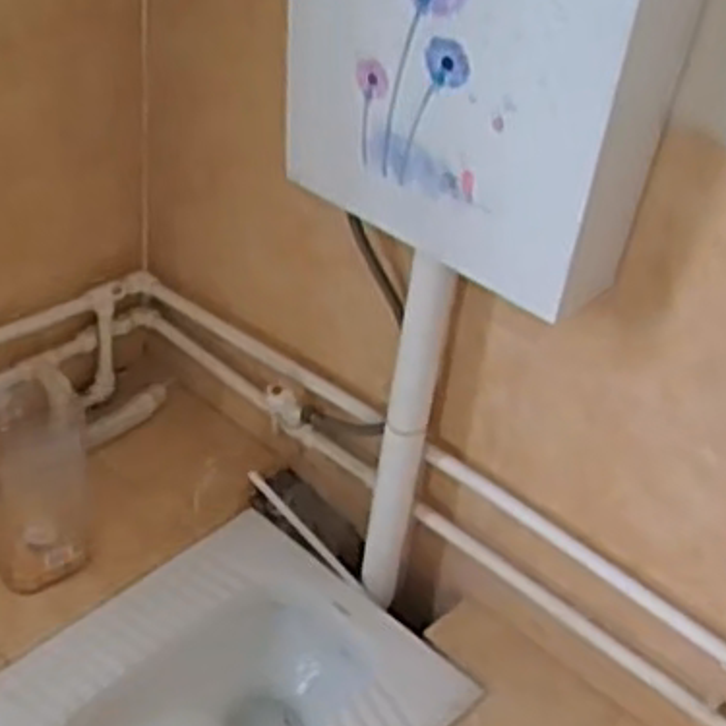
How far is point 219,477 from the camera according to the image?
1.652 metres

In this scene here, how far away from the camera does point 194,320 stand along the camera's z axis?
168.5 cm

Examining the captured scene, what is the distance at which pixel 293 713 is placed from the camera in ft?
5.031

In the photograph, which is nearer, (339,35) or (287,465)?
(339,35)

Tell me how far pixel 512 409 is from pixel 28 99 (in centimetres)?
73.0

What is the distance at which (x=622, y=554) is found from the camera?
1.316m

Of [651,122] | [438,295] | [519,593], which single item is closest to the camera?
[651,122]

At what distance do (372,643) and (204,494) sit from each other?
1.126ft

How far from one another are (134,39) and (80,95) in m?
0.112

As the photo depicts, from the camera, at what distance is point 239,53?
1.531 meters

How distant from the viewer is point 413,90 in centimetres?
109.8

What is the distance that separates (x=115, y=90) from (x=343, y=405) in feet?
1.766

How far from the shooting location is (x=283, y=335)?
1.631 metres

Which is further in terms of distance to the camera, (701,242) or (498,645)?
(498,645)

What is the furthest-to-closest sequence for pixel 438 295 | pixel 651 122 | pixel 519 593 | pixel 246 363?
pixel 246 363
pixel 519 593
pixel 438 295
pixel 651 122

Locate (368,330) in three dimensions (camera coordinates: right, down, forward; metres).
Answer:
(0.007, -0.042, 1.480)

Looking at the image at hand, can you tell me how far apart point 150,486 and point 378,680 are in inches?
17.90

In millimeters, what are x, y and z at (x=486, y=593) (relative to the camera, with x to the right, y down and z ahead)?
(164, 307, 1516)

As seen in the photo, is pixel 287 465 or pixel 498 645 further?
pixel 287 465

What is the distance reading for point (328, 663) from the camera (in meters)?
1.512

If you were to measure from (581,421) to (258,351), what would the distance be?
0.524 meters

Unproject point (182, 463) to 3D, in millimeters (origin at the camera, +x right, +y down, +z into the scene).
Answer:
(-266, 149, 1664)

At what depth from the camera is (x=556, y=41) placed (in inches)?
38.34
